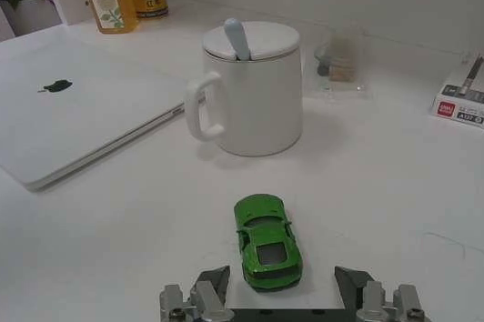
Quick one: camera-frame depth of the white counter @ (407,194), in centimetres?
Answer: Roughly 29.6 centimetres
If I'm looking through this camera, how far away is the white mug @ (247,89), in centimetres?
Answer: Roughly 29.4 centimetres
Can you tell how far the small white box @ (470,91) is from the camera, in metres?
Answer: Roughly 0.374 metres
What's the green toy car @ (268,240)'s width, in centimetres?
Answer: Roughly 3.7 centimetres
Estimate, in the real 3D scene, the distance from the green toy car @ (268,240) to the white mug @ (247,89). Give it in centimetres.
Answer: Roughly 13.6 centimetres
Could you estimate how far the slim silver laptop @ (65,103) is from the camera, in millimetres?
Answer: Roughly 407 millimetres
